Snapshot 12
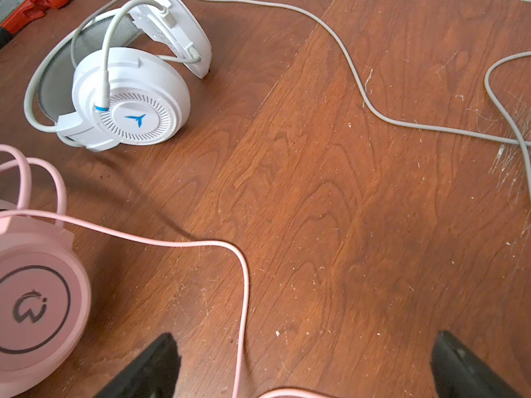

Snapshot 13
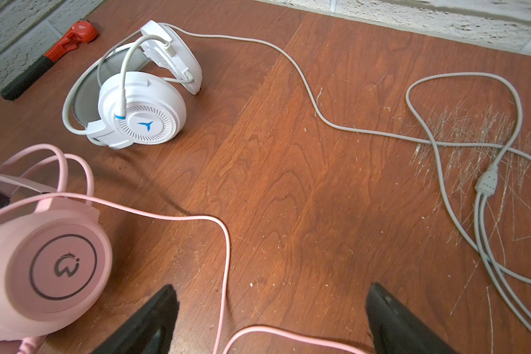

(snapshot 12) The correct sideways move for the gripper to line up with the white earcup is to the left.
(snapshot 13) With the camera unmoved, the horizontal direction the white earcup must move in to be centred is right.
